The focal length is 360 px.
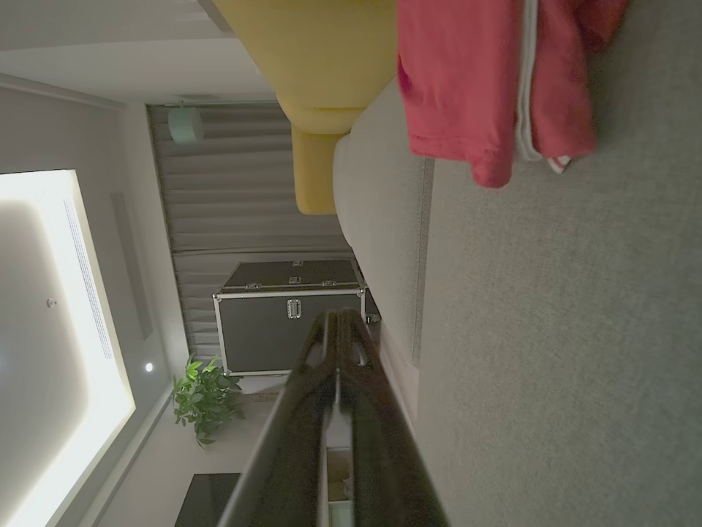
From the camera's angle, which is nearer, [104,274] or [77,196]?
[77,196]

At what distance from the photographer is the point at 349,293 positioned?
2.75m

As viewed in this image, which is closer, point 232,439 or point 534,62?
point 534,62

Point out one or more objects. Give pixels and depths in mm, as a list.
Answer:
- dark flight case (289, 314): 2762 mm
- red garment (488, 80): 162 mm
- potted plant (202, 399): 3122 mm

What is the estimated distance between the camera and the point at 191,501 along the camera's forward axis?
2.45 metres

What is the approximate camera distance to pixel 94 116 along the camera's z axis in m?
2.93

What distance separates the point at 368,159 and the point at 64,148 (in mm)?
2793

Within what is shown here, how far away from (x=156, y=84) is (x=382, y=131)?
245.0 centimetres

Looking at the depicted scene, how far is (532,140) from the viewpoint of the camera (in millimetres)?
160

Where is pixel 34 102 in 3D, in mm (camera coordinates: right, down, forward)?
(-2082, -1062, 2283)

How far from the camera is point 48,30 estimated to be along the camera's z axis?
4.932 ft

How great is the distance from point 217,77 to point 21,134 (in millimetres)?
1289

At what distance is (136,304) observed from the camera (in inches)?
136.14

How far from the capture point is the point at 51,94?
231.9cm

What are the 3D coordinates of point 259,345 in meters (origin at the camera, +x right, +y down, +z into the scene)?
(-0.733, 0.657, 2.803)

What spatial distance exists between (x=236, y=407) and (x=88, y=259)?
6.251 ft

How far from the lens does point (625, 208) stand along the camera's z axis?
0.14 metres

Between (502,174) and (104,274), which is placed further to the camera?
(104,274)
